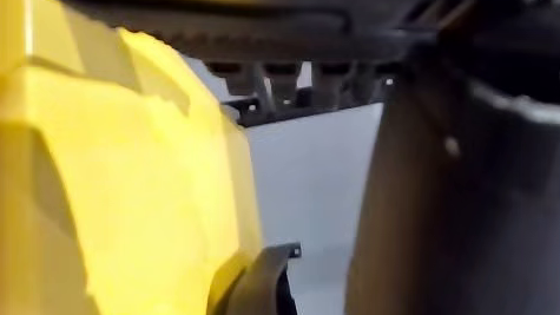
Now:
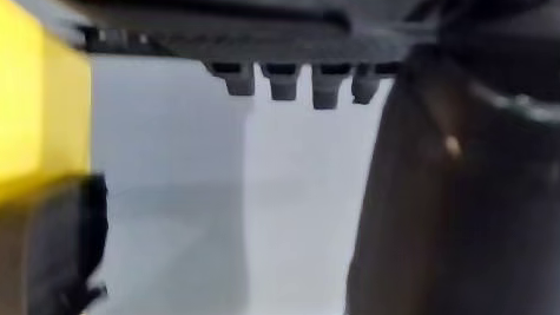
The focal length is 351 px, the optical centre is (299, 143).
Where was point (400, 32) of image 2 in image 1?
on the gripper
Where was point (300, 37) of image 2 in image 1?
on the gripper
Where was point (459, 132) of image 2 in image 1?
on the gripper
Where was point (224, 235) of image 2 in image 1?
hidden
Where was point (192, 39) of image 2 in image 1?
on the gripper
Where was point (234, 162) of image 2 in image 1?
hidden
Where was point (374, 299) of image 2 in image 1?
on the gripper
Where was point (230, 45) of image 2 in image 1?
on the gripper
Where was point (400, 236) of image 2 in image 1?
on the gripper
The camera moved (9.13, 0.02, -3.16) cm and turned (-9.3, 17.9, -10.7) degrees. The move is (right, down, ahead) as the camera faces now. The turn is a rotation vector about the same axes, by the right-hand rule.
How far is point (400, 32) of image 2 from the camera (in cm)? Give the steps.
In image 1: it moves with the camera, so can't triangulate
Estimated depth ≈ 5.3 cm
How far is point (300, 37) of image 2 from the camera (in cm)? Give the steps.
In image 1: it moves with the camera, so can't triangulate
Estimated depth ≈ 6.2 cm
